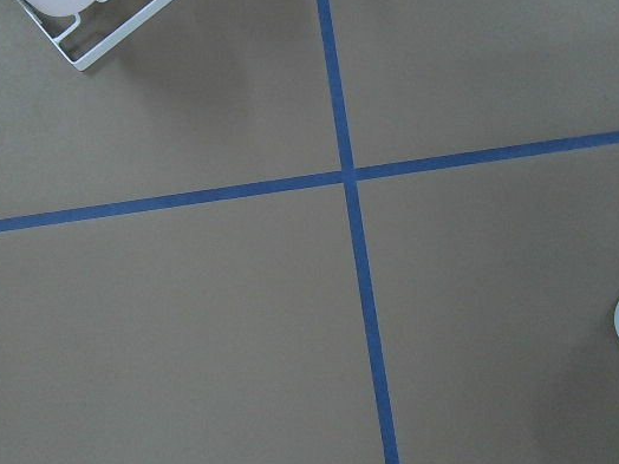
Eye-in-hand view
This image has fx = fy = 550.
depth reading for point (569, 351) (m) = 0.412
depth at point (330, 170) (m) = 0.430
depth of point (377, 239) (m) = 0.423
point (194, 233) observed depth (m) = 0.426
